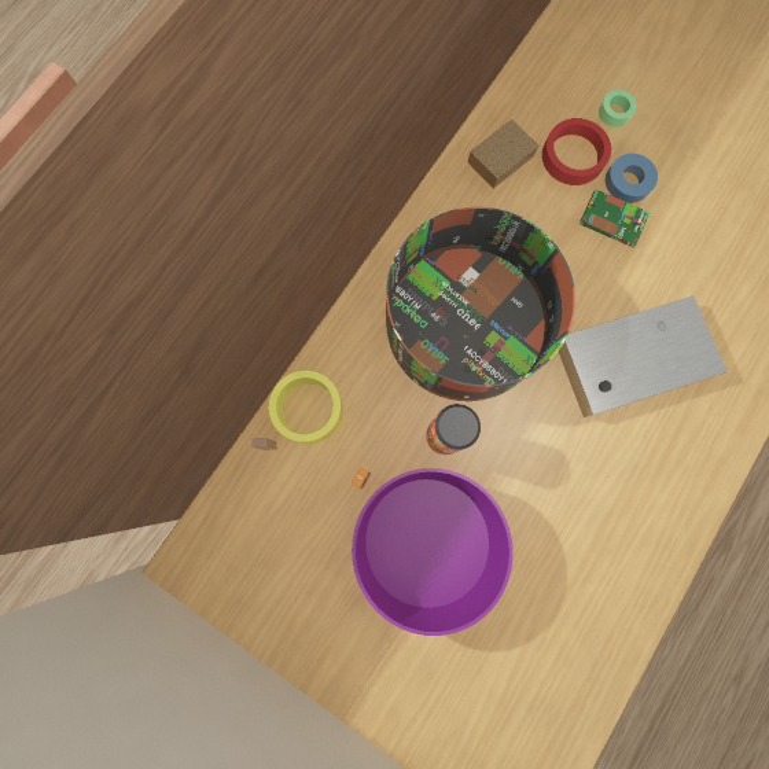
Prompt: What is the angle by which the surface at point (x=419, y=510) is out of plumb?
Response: ~90 deg

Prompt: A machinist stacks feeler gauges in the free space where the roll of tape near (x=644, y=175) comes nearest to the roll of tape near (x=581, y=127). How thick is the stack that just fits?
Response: ~0.8 cm

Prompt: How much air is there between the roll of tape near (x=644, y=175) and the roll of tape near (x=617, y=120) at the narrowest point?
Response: ~5.9 cm

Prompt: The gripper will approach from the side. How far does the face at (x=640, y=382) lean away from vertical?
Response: ~90 deg

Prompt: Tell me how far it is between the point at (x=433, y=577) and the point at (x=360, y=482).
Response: ~16.2 cm

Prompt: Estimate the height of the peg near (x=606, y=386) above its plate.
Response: ~0.7 cm

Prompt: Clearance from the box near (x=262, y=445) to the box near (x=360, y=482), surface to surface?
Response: ~11.6 cm

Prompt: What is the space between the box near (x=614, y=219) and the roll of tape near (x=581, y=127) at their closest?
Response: ~1.7 cm

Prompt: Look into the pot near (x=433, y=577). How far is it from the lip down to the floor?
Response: ~7.4 cm

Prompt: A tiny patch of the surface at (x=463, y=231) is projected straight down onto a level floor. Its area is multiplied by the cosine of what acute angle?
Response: ~90 deg

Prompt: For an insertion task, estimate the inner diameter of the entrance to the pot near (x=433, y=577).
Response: ~18.4 cm

